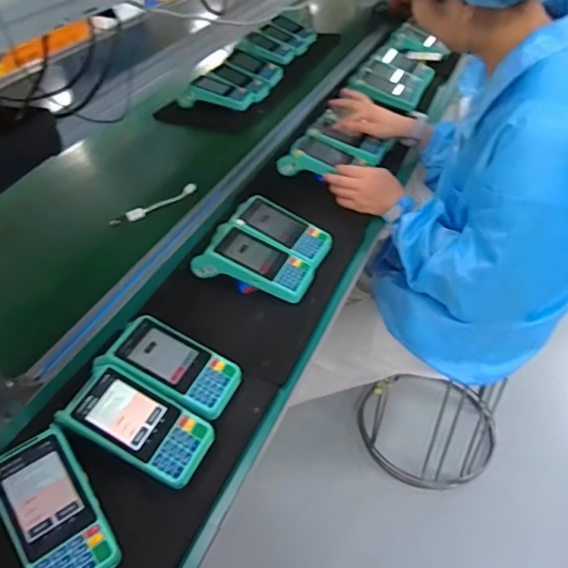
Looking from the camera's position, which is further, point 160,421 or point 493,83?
point 493,83

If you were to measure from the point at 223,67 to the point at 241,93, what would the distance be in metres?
0.183

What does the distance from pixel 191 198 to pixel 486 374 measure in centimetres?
65.1

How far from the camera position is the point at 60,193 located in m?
1.205

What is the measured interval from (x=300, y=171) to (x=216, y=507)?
0.653m

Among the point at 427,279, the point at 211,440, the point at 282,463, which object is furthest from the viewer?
the point at 282,463

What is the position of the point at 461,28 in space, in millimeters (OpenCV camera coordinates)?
(238, -343, 689)

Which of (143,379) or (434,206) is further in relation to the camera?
(434,206)

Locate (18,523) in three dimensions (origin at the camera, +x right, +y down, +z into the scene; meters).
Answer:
(-0.254, 0.229, 0.483)

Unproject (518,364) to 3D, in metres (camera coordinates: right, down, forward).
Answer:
(0.426, 0.146, 0.932)

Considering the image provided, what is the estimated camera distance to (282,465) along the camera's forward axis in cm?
140.0

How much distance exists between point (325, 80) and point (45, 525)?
48.59 inches

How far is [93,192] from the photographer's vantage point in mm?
1270

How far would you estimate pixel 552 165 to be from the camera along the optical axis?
2.138 ft

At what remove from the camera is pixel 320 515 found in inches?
54.31

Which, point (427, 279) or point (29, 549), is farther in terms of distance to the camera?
point (427, 279)

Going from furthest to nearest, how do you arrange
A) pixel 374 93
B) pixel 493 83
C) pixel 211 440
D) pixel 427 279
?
pixel 374 93
pixel 427 279
pixel 493 83
pixel 211 440

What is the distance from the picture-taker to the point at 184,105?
4.188ft

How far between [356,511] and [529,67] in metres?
1.156

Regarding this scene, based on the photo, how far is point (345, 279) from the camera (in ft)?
2.582

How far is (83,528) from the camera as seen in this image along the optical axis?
1.592 feet

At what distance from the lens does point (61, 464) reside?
0.514 metres

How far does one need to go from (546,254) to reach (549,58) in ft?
0.867
